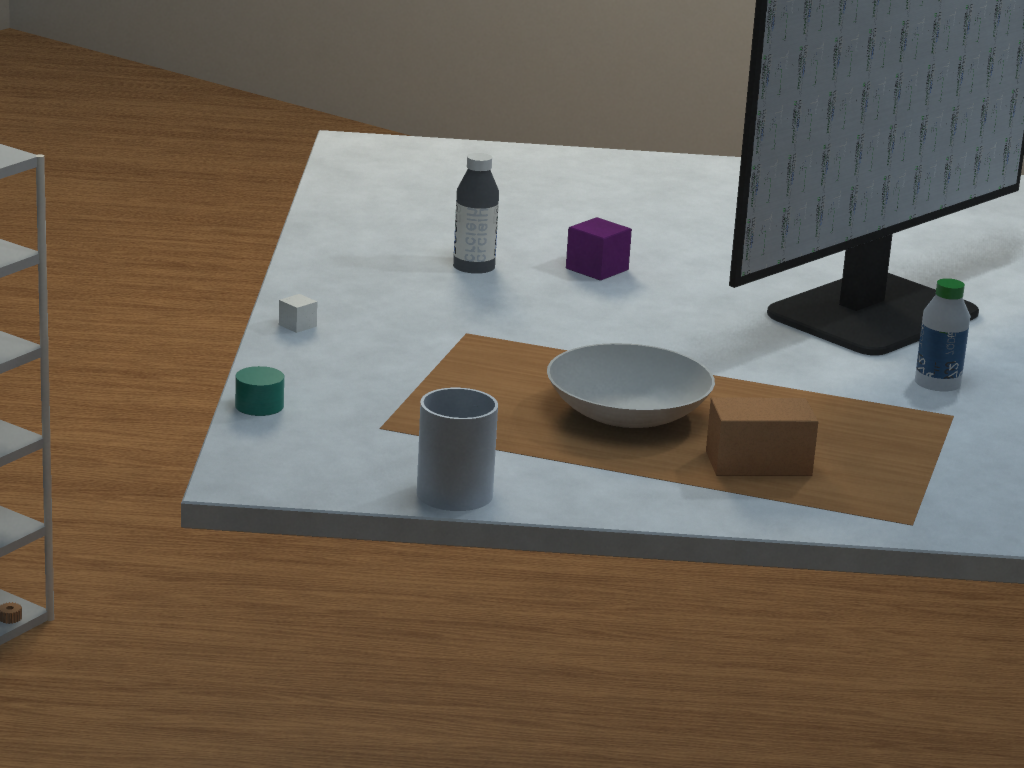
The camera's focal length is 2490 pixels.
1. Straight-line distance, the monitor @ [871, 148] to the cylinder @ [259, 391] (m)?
0.76
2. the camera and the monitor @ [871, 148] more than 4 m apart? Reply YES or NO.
NO
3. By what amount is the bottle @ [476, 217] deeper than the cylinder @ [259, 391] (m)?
0.40
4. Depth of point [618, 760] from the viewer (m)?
3.44
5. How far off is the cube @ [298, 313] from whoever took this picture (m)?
2.77
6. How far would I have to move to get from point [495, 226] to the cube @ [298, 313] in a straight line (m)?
0.32
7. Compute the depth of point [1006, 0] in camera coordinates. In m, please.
2.91
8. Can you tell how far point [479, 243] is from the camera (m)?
2.97
